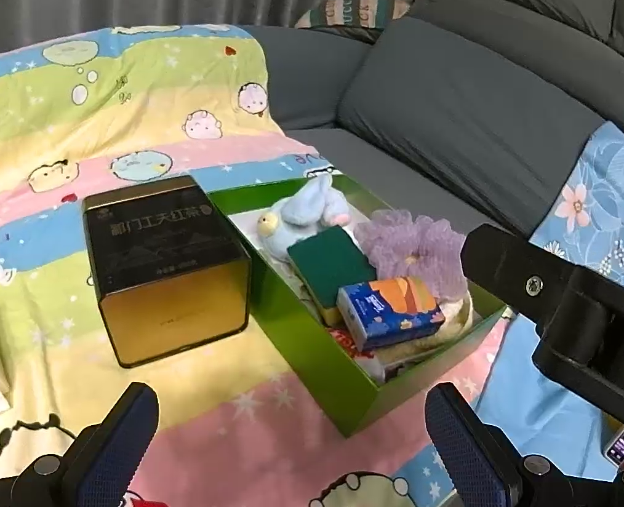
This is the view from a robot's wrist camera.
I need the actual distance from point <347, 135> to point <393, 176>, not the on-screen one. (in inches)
about 8.2 inches
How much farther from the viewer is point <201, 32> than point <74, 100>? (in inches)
about 5.8 inches
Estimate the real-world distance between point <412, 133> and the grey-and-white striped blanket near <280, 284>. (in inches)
not found
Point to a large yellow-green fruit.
not in the image
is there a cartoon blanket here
yes
